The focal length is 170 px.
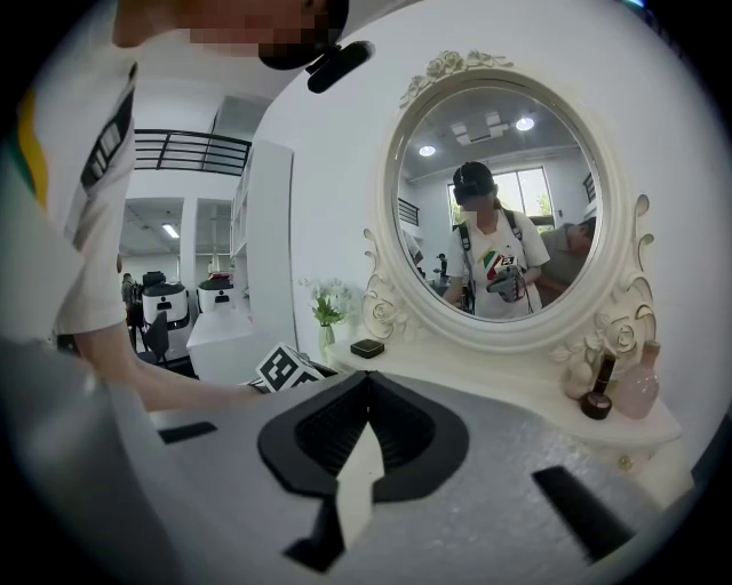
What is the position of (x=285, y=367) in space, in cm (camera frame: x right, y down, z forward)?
(-12.9, 12.3, 23.6)

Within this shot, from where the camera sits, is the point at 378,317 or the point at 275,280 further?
the point at 275,280

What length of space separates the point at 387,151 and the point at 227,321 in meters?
1.360

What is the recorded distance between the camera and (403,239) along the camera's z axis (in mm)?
427

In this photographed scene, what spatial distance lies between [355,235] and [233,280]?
53.77 inches

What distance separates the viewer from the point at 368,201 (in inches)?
17.99

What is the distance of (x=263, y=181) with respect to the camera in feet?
2.698

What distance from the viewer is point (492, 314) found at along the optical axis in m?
0.300

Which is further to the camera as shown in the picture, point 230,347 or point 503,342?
point 230,347

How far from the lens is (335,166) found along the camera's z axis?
0.601 m

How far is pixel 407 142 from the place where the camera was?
0.387 metres

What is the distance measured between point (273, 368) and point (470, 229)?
44.7 centimetres

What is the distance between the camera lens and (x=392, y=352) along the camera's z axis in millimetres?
418

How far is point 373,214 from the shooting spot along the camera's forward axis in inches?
17.89

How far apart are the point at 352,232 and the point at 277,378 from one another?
1.524 feet

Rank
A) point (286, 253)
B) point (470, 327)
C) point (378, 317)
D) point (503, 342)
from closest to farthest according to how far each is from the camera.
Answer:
1. point (503, 342)
2. point (470, 327)
3. point (378, 317)
4. point (286, 253)

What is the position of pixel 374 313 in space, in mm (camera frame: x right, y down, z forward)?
(14, 71, 467)

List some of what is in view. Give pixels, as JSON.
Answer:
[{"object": "oval mirror", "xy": [503, 199]}]
